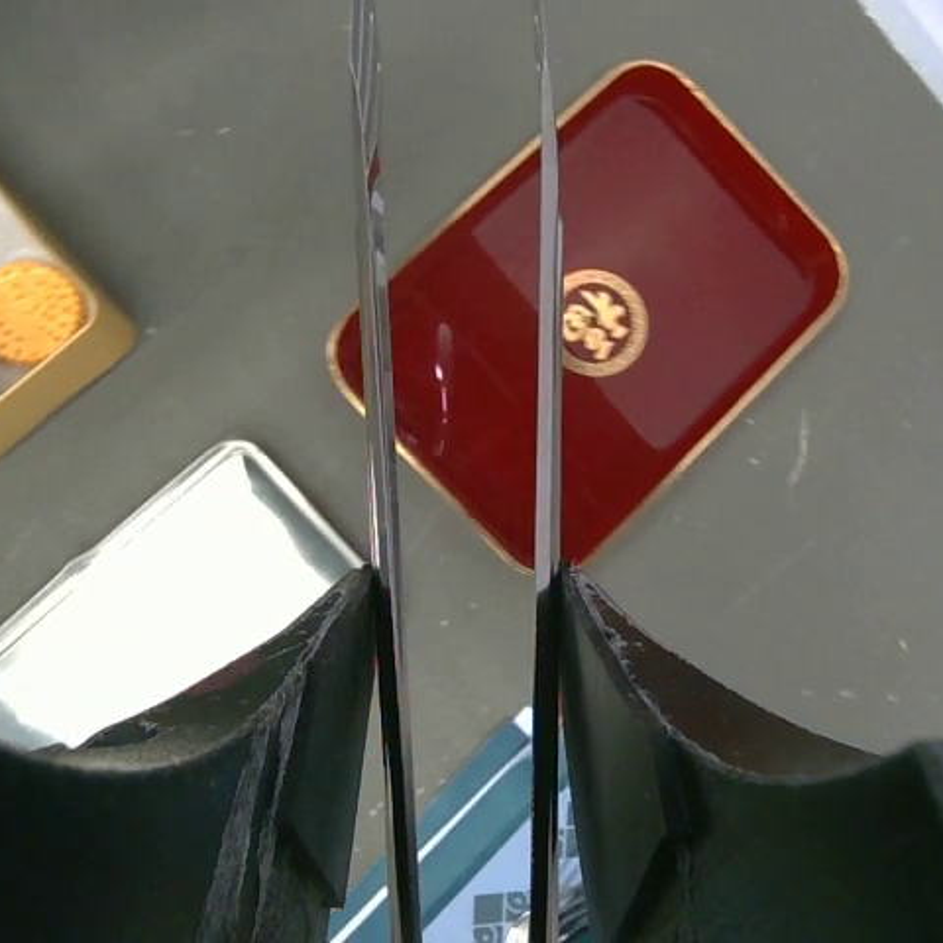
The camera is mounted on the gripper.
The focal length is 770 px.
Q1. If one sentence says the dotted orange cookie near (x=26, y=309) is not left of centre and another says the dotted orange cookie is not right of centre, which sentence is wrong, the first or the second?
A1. The first.

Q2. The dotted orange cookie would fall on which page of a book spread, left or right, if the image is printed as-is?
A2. Left.

